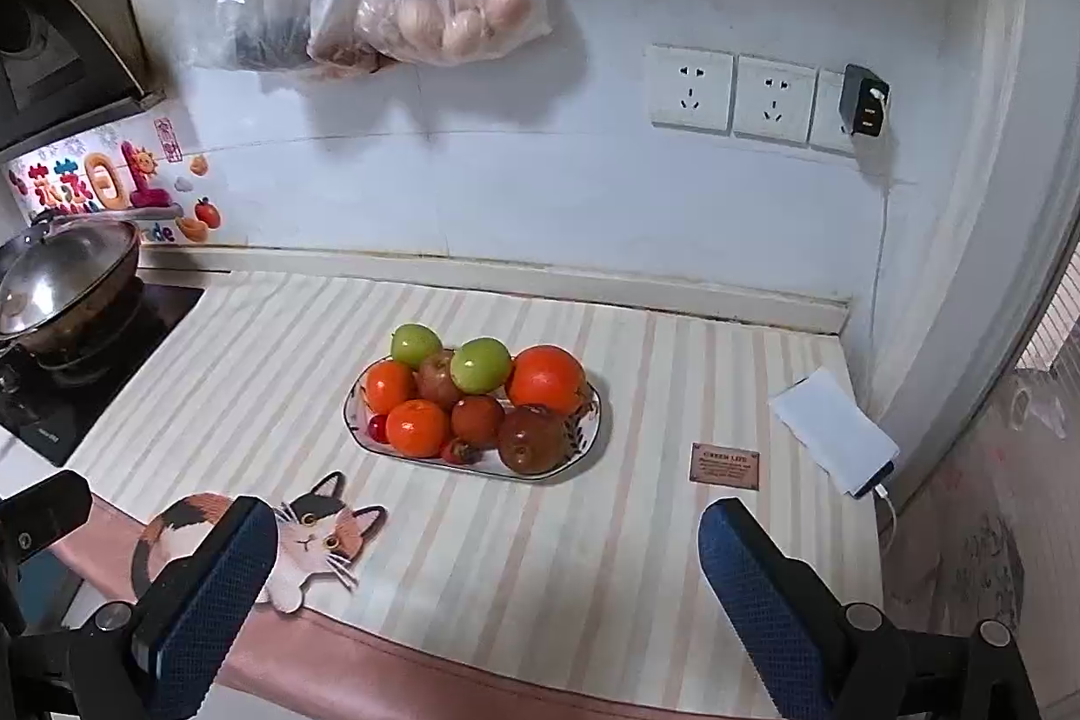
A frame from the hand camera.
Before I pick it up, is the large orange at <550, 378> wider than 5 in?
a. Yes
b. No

b. No

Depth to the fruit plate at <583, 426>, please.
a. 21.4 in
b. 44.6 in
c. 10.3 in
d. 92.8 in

a. 21.4 in

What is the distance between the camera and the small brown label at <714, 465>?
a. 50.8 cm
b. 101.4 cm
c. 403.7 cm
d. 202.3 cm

a. 50.8 cm

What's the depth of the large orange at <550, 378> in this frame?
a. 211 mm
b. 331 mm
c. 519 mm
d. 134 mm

c. 519 mm

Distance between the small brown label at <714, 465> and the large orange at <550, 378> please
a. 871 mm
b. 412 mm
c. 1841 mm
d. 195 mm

d. 195 mm

